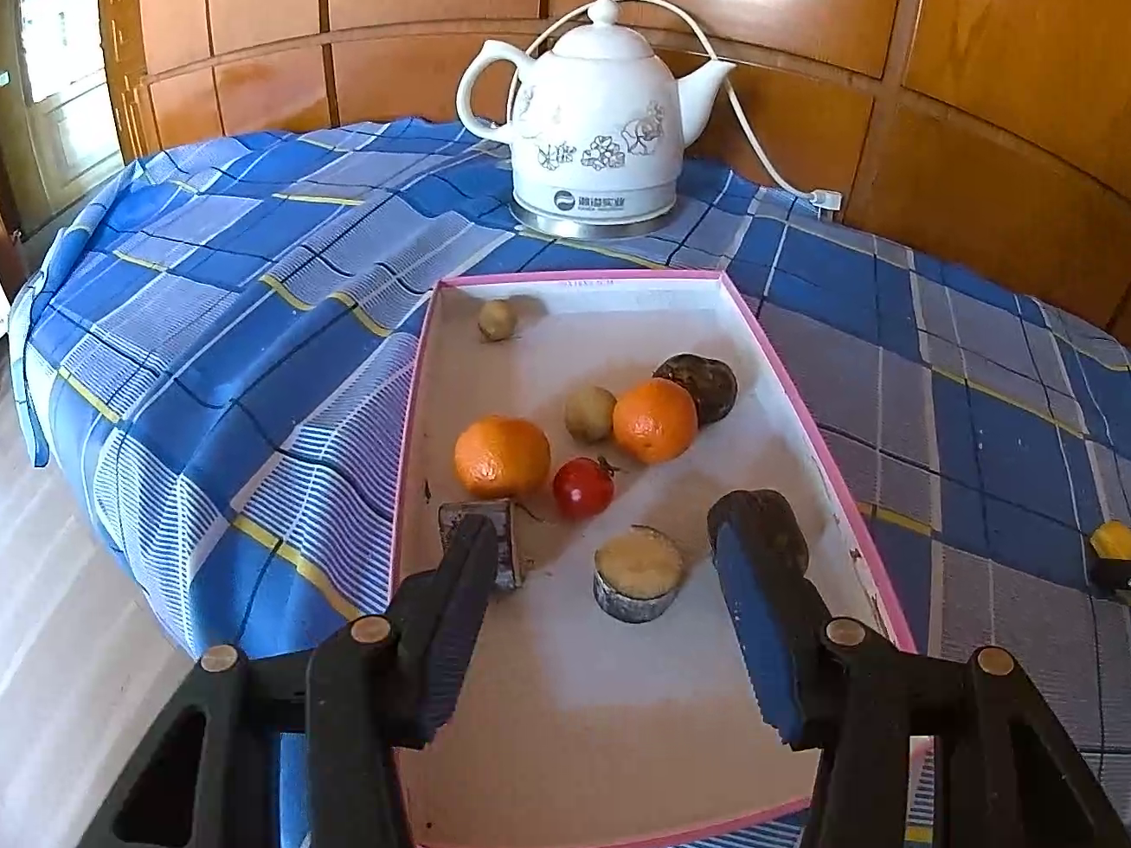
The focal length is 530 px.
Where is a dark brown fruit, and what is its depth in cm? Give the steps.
Pixel: (707, 379)
Edge pixels: (676, 355), (729, 411)
Apparent size = sqrt((729 - 676)^2 + (411 - 355)^2) = 77 px
Real size ≈ 4.1 cm
Depth = focal length * real size / apparent size = 530 * 4.1 / 77 = 28.2 cm
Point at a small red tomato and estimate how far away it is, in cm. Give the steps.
Pixel: (582, 485)
Edge pixels: (552, 488), (613, 488)
Apparent size = 613 - 552 = 61 px
Real size ≈ 2.6 cm
Depth = focal length * real size / apparent size = 530 * 2.6 / 61 = 22.6 cm
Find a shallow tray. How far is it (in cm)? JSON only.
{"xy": [592, 735], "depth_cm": 16.2}
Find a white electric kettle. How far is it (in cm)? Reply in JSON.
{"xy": [597, 132], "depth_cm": 37.0}
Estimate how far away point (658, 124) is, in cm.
38.0
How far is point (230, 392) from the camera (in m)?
0.253
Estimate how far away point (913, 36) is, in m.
0.375
